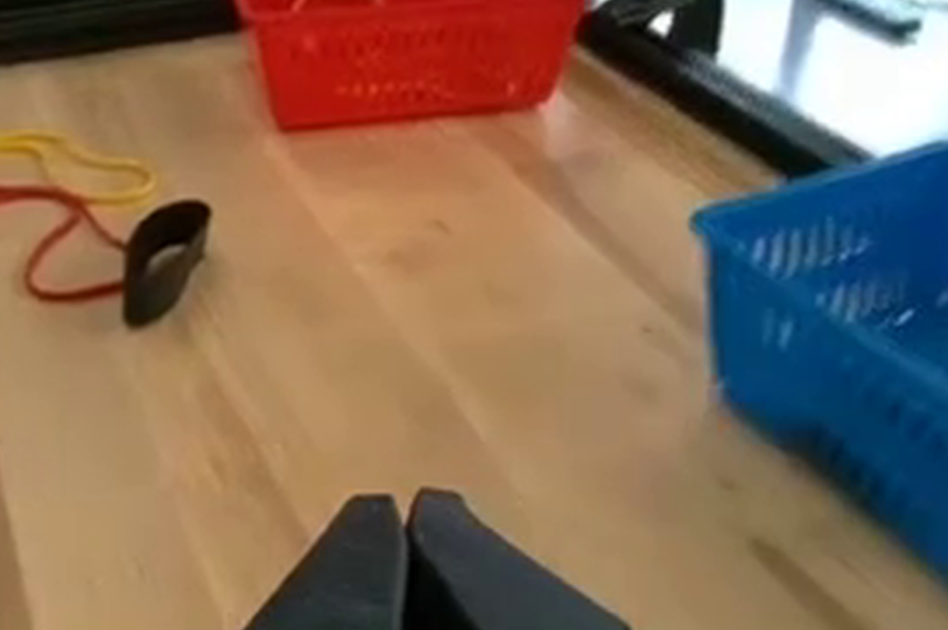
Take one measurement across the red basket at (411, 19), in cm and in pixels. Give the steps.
Physical size: about 14.1 cm
Edge pixels: (254, 33), (585, 3)
Size in the image = sqrt((585 - 254)^2 + (33 - 3)^2) = 332 px
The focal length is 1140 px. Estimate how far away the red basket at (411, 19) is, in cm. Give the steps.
Distance from the camera = focal length * physical size / size in the image = 1140 * 14.1 / 332 = 48.4 cm
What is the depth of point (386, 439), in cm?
33.2
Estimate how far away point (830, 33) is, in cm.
282.8
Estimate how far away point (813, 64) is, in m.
2.67
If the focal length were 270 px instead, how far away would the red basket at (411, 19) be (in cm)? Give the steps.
Distance from the camera = focal length * physical size / size in the image = 270 * 14.1 / 332 = 11.5 cm
